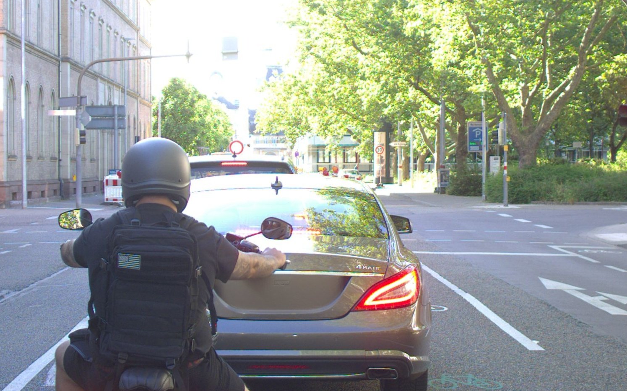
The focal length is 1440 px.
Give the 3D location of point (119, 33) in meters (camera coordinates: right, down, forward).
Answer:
(-10.06, -8.39, 74.41)

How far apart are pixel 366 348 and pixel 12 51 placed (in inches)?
1649

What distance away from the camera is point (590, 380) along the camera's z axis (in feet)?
33.9

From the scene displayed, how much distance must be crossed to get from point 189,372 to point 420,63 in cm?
6808

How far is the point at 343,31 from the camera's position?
76.0 m

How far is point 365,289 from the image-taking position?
26.3ft

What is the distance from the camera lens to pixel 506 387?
9.97 metres

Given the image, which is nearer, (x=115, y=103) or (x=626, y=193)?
(x=626, y=193)

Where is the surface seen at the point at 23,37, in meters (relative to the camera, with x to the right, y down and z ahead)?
(-10.01, -5.44, 49.32)

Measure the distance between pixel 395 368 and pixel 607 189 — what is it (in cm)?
4606

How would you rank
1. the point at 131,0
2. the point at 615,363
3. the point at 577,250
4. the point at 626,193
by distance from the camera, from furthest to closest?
the point at 131,0 > the point at 626,193 > the point at 577,250 > the point at 615,363

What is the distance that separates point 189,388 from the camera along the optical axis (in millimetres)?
5061

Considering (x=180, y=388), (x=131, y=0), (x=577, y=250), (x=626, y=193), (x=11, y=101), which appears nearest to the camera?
(x=180, y=388)

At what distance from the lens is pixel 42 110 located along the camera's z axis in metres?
53.7

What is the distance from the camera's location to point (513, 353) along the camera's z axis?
11.7 m

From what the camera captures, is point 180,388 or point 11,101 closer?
point 180,388

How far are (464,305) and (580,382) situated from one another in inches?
206

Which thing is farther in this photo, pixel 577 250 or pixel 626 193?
pixel 626 193

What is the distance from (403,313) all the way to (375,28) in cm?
6845

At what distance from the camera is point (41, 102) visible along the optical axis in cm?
5353

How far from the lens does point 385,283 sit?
8005 millimetres

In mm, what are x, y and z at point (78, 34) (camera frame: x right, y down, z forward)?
(-9937, -6774, 60470)

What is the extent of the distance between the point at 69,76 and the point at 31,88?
8885 mm
